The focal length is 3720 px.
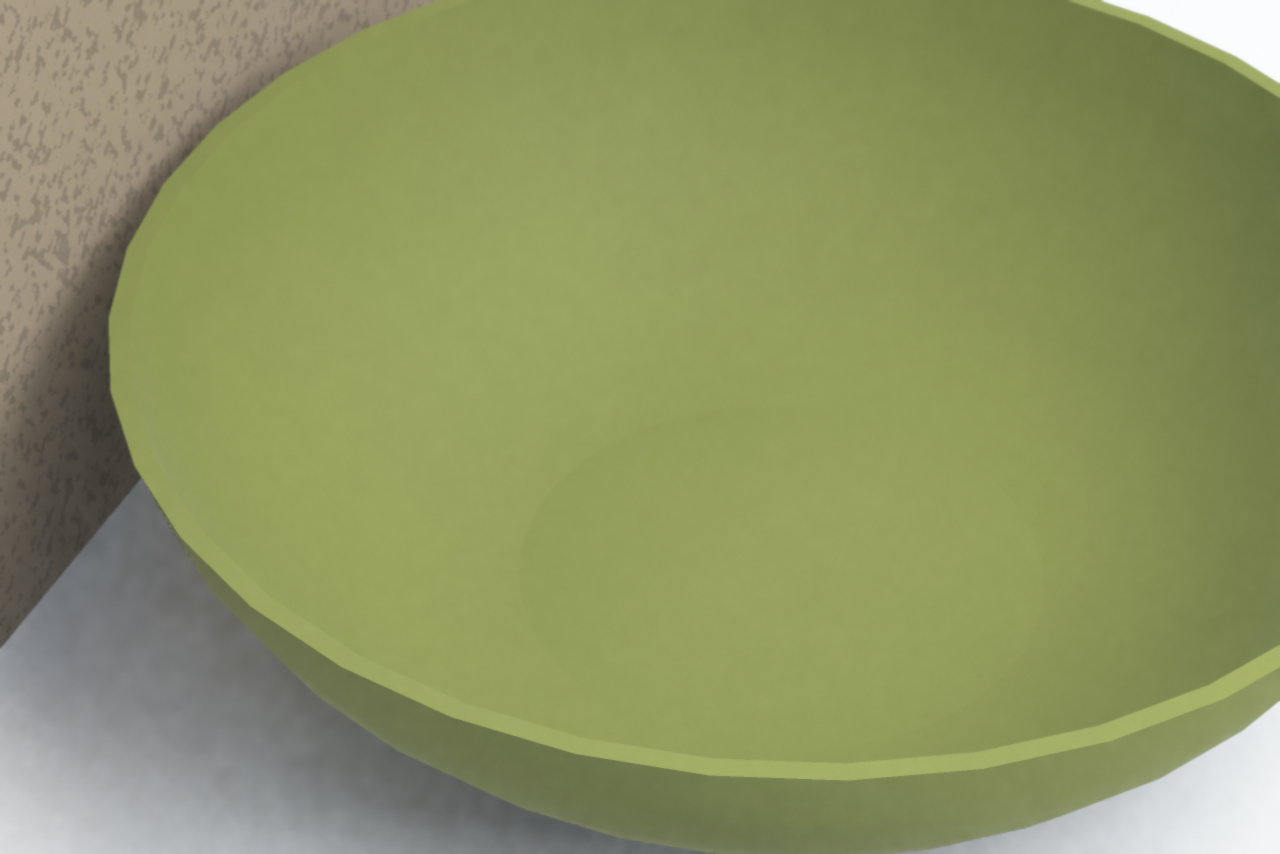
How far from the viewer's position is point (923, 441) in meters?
0.583

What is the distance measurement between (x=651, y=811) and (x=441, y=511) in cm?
11.2

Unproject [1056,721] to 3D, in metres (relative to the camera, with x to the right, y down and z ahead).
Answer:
(0.059, 0.042, 0.530)

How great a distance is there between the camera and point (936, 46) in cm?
60.1

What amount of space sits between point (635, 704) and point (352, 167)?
0.103m

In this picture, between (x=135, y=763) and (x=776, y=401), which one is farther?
(x=776, y=401)

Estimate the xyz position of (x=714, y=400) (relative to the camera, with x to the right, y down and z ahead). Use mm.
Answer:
(12, -4, 590)

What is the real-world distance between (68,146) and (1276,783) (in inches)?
7.66

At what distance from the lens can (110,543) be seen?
569 mm

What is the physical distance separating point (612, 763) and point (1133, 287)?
16.6cm

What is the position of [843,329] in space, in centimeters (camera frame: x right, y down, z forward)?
(3.3, -1.6, 59.9)

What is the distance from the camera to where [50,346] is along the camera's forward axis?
1.774 ft

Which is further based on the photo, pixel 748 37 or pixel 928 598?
pixel 748 37

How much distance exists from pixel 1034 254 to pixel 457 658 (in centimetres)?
12.2

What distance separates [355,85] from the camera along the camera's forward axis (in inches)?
22.83

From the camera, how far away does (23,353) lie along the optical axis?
53.3cm

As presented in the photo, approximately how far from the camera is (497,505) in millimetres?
569

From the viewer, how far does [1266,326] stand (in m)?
0.567

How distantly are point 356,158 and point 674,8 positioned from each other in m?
0.060

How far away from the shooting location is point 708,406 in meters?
0.589
